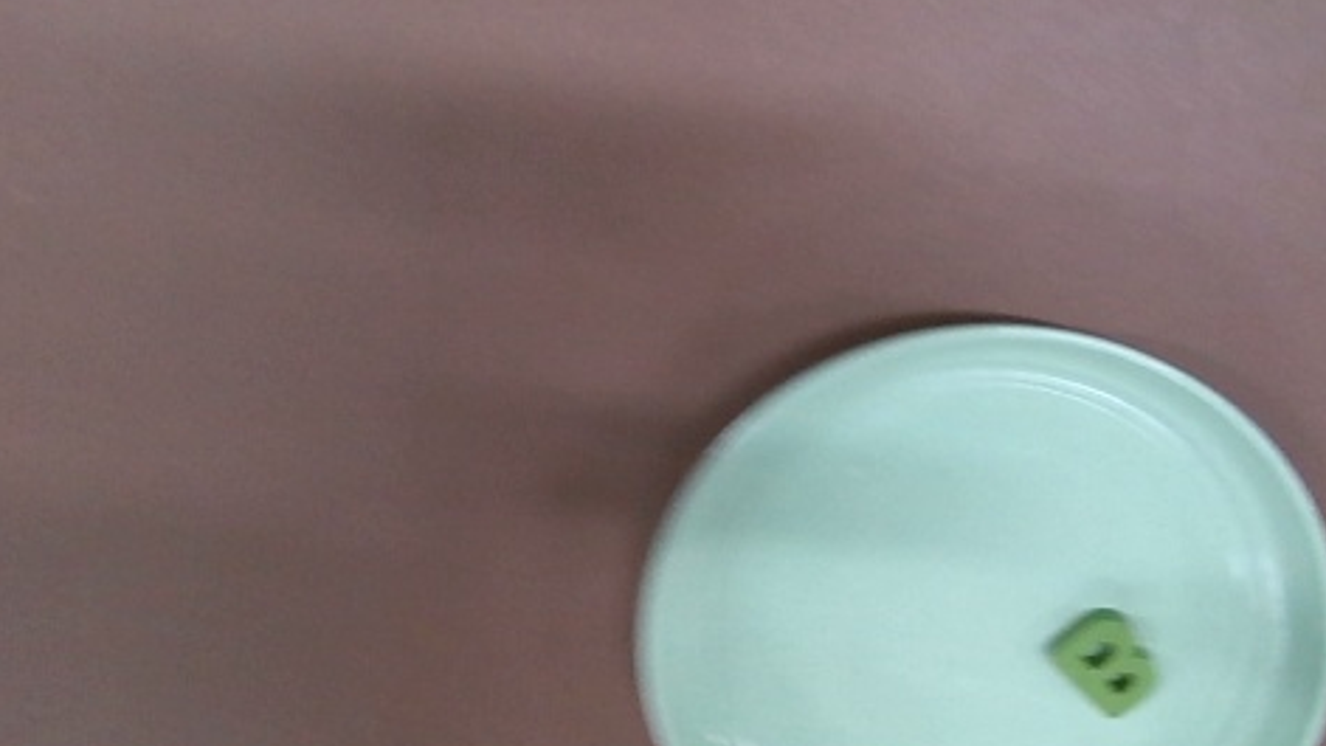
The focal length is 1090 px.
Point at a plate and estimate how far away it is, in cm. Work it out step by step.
Location: (837, 598)
Endpoints: (658, 743), (1319, 518)
Span in the image = sqrt((1319 - 658)**2 + (743 - 518)**2) = 698 px
True span ~ 19.7 cm
Distance = focal length * true span / span in the image = 1090 * 19.7 / 698 = 30.8 cm
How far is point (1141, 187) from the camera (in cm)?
29.3
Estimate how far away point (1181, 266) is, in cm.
29.8
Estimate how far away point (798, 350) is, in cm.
31.1
